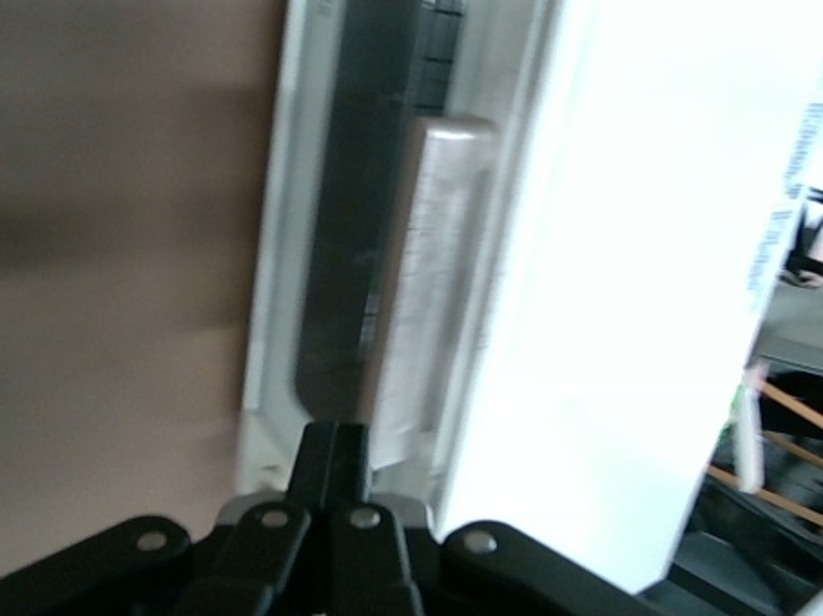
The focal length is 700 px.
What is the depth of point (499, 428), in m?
0.27
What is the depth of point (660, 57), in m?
0.24
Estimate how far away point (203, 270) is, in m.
0.41
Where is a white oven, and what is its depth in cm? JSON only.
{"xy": [566, 75], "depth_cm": 22.1}
